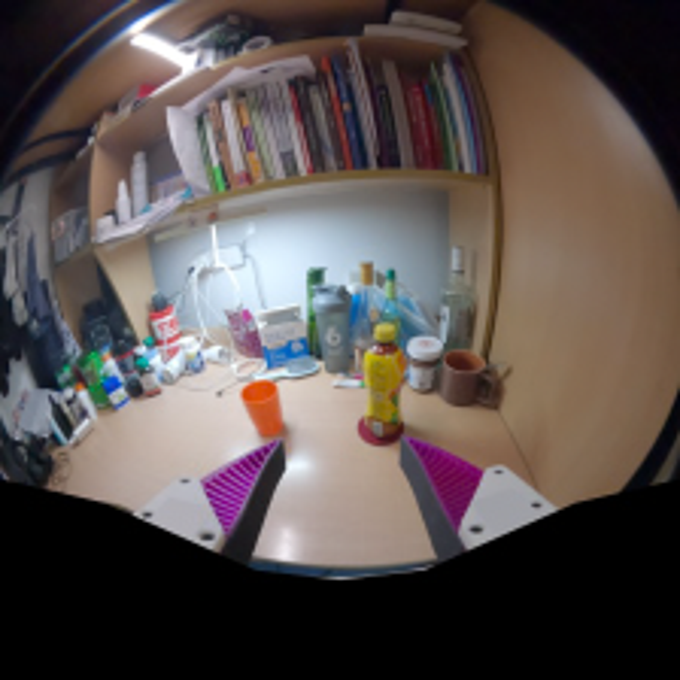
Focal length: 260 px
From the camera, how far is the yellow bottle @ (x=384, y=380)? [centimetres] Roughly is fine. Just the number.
41
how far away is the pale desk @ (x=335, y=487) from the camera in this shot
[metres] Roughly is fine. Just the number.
0.38
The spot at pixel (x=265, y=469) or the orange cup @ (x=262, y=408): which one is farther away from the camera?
orange cup @ (x=262, y=408)
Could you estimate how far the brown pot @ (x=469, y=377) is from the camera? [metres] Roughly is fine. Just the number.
0.50
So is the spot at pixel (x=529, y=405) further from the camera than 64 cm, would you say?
No.
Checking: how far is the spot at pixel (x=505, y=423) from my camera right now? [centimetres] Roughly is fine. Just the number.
46
